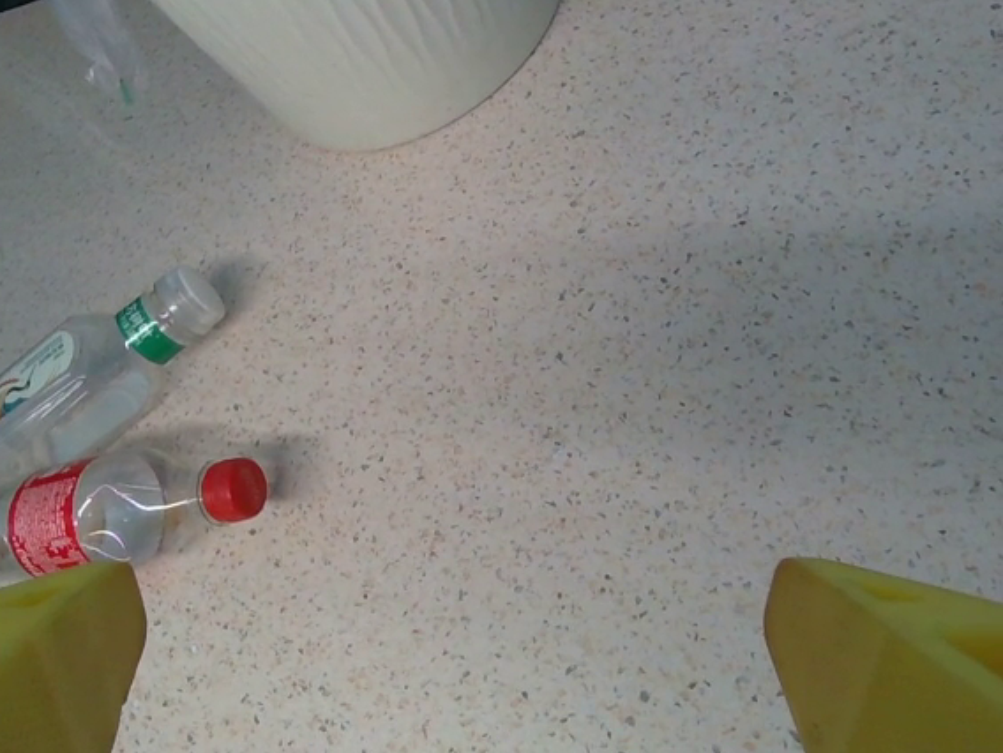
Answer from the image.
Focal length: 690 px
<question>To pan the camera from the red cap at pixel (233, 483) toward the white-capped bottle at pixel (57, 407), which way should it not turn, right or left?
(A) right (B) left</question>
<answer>(A)</answer>
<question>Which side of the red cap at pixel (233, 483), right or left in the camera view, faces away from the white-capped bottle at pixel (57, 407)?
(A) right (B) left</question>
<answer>(A)</answer>
